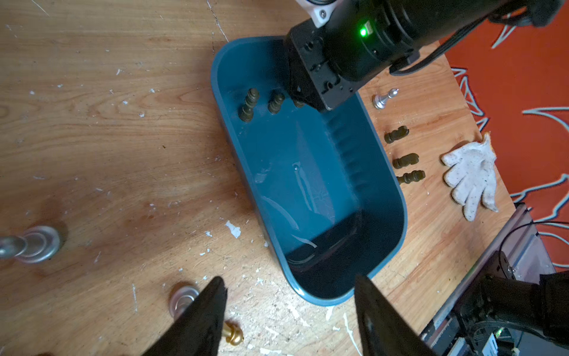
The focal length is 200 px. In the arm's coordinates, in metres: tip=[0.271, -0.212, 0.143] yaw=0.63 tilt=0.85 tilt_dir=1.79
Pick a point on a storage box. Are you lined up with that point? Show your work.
Storage box: pixel (307, 184)
Spot straight below the gripper: (236, 259)
Error right in the image ~ 0.083 m
Error up in the image ~ 0.082 m
Image right, in the arm's axes = (cos(yaw), sin(yaw)) = (cos(0.63), sin(0.63)) = (0.808, 0.589)
Image up, in the arm's axes = (-sin(yaw), cos(yaw)) = (-0.589, 0.808)
Move = error right * image right + error up * image up = 0.083 * (0.808, 0.589) + 0.082 * (-0.589, 0.808) = (0.019, 0.115) m
New position = tip + move = (0.271, -0.212) + (0.019, 0.115) = (0.290, -0.097) m
Length of the move = sqrt(0.019**2 + 0.115**2) = 0.117 m
Lined up (within 0.02 m)? 0.117 >= 0.02, so no
